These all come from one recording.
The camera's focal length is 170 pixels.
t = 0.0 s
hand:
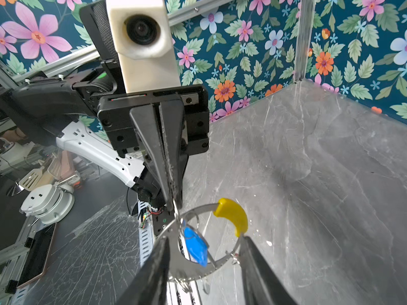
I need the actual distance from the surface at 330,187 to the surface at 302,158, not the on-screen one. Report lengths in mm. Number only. 107
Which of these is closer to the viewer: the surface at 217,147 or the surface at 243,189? surface at 243,189
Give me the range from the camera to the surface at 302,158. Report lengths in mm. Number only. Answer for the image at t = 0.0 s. 528
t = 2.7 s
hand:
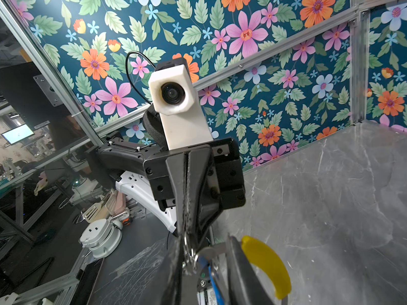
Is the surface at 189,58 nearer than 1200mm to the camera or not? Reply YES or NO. YES
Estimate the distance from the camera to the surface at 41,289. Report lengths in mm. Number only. 645
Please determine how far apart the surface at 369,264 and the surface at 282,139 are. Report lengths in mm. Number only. 500
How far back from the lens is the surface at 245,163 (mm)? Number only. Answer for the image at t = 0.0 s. 572
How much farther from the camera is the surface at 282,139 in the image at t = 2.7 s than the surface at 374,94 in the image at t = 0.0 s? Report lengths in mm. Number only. 207
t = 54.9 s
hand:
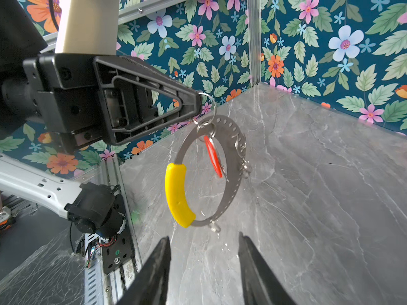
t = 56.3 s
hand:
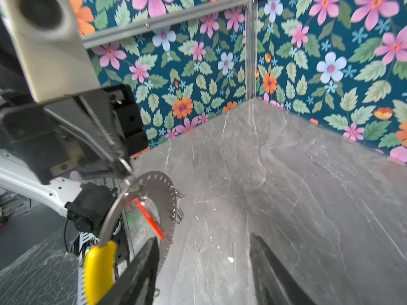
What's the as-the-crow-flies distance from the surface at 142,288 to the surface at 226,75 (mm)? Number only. 852
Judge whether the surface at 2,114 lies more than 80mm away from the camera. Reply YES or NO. YES
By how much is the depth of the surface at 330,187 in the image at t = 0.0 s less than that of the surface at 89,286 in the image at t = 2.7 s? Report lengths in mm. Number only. 127
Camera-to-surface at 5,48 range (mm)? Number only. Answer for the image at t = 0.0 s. 465
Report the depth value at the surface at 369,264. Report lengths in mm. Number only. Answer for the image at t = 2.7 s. 360
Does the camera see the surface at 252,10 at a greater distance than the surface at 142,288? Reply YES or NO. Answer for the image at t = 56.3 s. YES
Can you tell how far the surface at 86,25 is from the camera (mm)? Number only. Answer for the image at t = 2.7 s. 524
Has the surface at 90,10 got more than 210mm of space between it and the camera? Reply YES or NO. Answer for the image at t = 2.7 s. YES
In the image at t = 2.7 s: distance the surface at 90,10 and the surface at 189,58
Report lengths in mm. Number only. 322
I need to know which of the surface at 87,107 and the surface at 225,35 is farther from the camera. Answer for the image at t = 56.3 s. surface at 225,35
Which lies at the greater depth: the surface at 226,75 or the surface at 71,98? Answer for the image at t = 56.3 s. surface at 226,75
